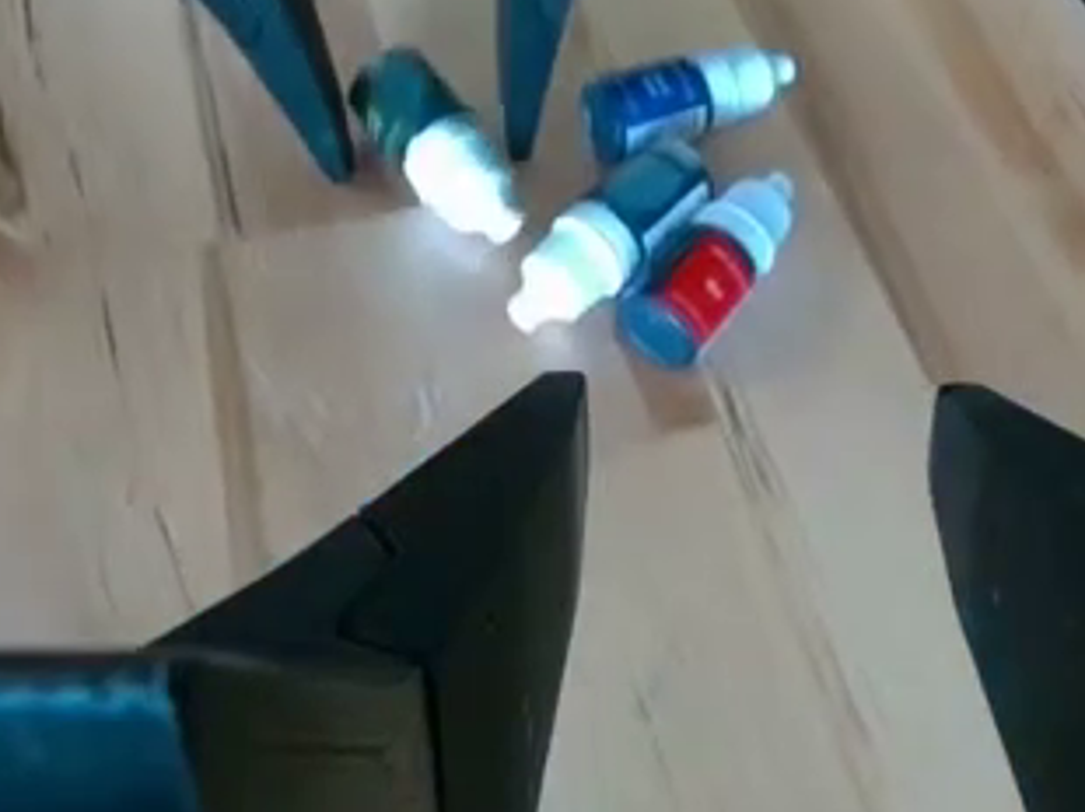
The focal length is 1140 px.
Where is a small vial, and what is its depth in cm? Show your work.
Pixel: (428, 138)
Edge pixels: (370, 68), (513, 236)
Span in pixels = sqrt((513 - 370)^2 + (236 - 68)^2) = 221 px
Actual span ≈ 4.7 cm
Distance = focal length * actual span / span in pixels = 1140 * 4.7 / 221 = 24.2 cm
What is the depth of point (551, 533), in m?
0.085
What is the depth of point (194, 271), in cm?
22.4
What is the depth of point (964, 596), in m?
0.098
